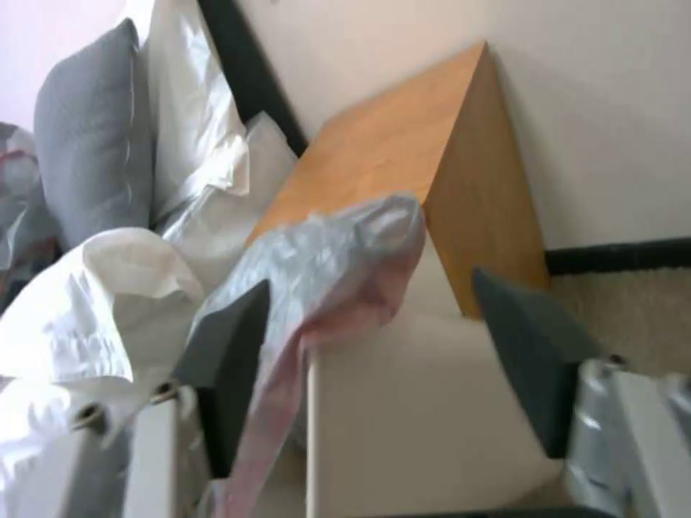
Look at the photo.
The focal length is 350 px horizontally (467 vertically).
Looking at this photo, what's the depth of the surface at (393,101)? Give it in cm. 66.7 centimetres.
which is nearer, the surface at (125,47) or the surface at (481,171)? The surface at (481,171).
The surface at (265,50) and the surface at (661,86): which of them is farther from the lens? The surface at (265,50).
